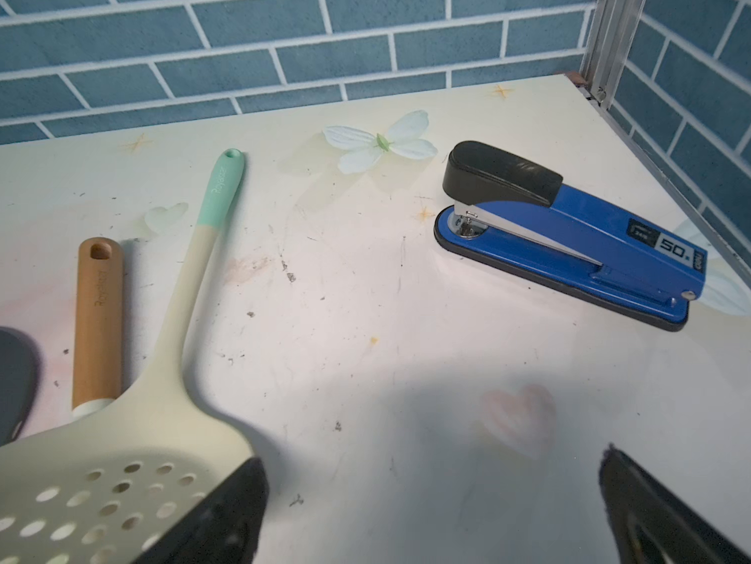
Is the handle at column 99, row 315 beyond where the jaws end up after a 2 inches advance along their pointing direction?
yep

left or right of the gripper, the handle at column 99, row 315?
left

